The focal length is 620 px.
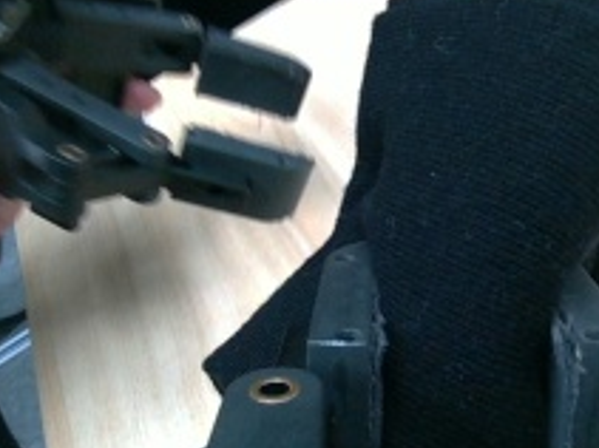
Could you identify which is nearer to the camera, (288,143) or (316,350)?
(316,350)

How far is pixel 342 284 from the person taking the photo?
8.9 cm

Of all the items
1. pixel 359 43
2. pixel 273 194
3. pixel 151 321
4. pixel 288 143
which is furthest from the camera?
pixel 359 43

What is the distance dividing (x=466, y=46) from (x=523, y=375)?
4.4 centimetres

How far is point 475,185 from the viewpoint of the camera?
0.257 ft

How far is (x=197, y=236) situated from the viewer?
26.8 centimetres

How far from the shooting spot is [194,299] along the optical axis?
24.4 centimetres

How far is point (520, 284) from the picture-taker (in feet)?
0.25

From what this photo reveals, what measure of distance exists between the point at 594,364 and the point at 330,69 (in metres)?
0.26

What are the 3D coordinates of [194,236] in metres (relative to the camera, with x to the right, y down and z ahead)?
(-0.043, 0.006, 0.269)

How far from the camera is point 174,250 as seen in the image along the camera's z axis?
26.9 cm

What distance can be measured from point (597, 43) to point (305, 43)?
27.7cm

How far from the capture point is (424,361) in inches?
3.17

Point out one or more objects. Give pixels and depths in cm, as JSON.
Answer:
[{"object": "black cloth", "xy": [501, 182], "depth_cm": 7.6}]

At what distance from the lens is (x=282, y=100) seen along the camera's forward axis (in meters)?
0.25

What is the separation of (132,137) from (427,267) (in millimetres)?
118

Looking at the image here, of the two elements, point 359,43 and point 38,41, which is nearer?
point 38,41

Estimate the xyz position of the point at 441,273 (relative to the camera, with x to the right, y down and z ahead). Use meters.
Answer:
(0.019, 0.007, 0.081)
